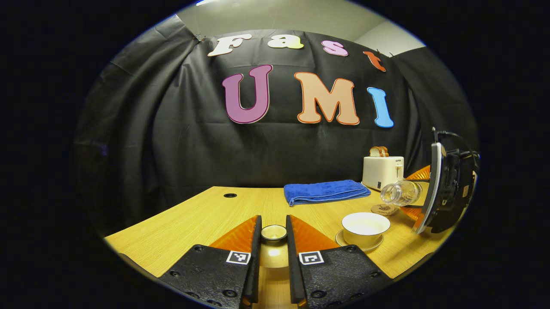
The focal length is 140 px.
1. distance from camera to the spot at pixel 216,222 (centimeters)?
about 26.9 centimeters
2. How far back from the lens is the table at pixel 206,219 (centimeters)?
about 27.3 centimeters
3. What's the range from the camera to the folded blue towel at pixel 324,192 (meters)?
about 0.476 meters
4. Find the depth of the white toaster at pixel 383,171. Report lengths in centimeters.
about 41.1 centimeters
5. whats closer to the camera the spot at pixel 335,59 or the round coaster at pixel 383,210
the round coaster at pixel 383,210
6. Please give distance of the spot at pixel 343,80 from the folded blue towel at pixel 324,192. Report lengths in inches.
about 25.7 inches
